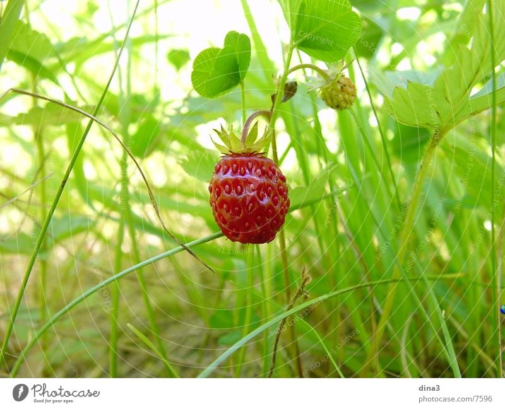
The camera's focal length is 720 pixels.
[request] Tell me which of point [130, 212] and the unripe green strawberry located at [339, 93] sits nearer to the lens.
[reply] unripe green strawberry located at [339, 93]
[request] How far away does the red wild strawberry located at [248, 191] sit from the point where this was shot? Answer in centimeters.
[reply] 11.0
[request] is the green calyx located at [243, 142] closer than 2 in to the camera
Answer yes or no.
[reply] No.
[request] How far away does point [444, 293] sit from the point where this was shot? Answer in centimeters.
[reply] 13.6
